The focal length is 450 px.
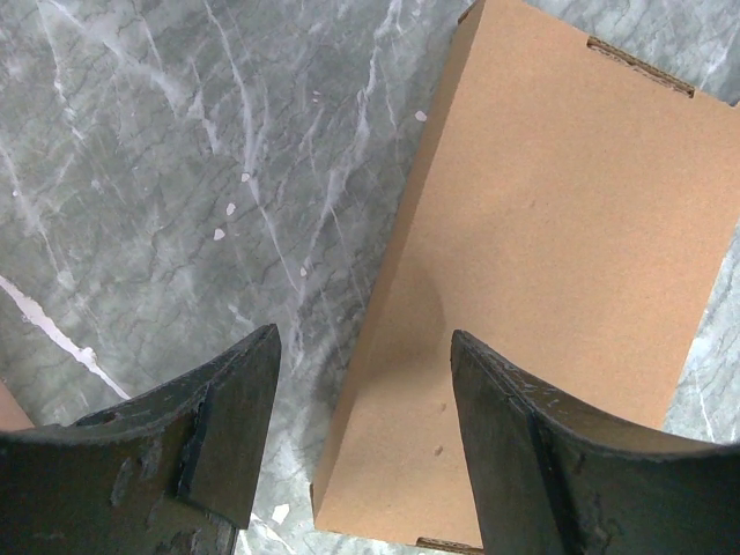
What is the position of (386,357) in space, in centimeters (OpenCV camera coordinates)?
(0.6, 2.7, 16.0)

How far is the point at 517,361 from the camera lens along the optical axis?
17.0 centimetres

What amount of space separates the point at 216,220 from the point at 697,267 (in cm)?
19.2

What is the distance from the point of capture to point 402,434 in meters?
0.165

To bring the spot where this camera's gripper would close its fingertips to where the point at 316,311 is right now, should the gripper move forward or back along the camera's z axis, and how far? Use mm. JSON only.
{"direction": "forward", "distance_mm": 37}

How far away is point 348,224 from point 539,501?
132 mm

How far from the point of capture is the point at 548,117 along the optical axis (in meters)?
0.159

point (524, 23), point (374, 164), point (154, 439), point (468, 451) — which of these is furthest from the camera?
point (374, 164)

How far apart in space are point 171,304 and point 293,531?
0.112 metres

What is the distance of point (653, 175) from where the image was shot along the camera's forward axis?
0.560 ft

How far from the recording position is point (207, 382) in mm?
94

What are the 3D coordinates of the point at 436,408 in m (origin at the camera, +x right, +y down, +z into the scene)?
(0.025, 0.047, 0.166)

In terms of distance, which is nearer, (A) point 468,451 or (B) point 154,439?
(B) point 154,439

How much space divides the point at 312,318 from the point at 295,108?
0.083 meters

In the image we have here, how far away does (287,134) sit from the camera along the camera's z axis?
175 millimetres

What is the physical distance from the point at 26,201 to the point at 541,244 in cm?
18.6

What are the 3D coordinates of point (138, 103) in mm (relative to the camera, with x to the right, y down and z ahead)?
(-84, -64, 163)

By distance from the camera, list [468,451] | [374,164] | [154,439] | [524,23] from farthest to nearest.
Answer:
[374,164] > [524,23] > [468,451] > [154,439]

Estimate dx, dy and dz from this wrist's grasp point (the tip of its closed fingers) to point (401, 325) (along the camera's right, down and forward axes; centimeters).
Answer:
(1.0, -0.3, 1.0)

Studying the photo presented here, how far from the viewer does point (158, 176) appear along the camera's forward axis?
6.59 inches

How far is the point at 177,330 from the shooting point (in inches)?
6.93

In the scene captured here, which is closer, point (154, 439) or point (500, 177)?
point (154, 439)

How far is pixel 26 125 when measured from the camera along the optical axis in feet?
0.514

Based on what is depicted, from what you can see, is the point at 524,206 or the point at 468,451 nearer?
the point at 468,451

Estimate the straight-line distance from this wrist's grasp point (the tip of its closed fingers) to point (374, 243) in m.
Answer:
0.051

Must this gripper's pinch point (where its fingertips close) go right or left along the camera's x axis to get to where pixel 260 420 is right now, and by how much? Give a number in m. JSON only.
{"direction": "left", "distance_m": 0.031}

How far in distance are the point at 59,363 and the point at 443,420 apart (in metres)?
0.146
